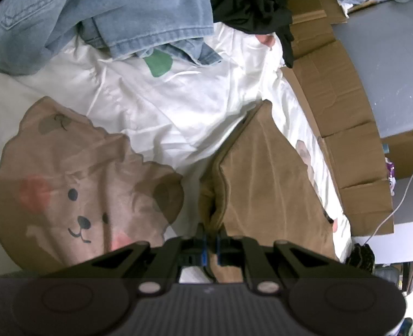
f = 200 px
Out of the cardboard wall at (342, 119) and the black garment at (252, 9), which one is the farther away?
The cardboard wall.
Out of the spot at (301, 102) and the brown garment at (264, 184), which one is the farther away?
The spot at (301, 102).
Out of the spot at (317, 148) and the white bear-print sheet at (167, 110), which one is the farther away?
The spot at (317, 148).
Out of the spot at (167, 90) and the spot at (40, 222), which one is the farther away?
The spot at (167, 90).
Out of the spot at (245, 60) and the spot at (84, 184), which one is the farther away?
The spot at (245, 60).
Estimate, in the real 3D scene, the distance from the black garment at (252, 9) to the white bear-print sheet at (167, 110). [inches]
About 11.4 inches.
Find out if the spot at (135, 113) is farther than 20 inches from the camera
True or false?
False.
